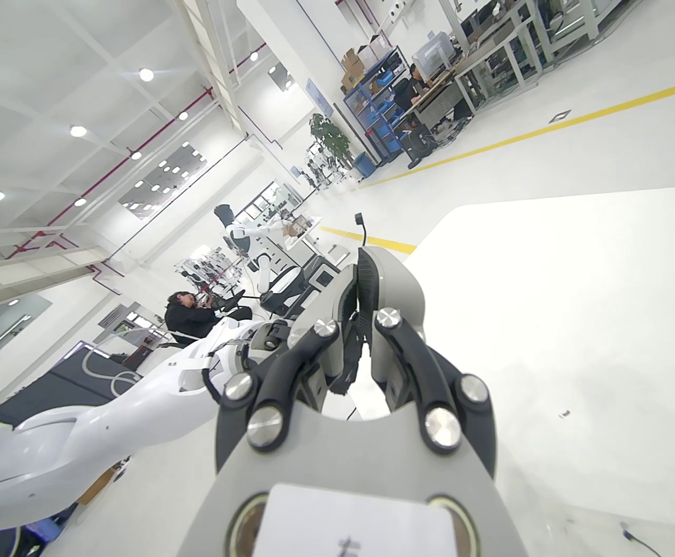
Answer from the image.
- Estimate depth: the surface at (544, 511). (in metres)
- 0.23 meters
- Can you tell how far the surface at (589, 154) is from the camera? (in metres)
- 1.47 meters
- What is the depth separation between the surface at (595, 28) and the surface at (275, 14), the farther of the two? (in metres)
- 1.25 meters
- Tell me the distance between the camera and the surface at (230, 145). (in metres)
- 6.06 meters
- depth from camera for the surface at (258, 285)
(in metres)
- 2.83 meters
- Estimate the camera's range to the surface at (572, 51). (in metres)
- 2.66 meters
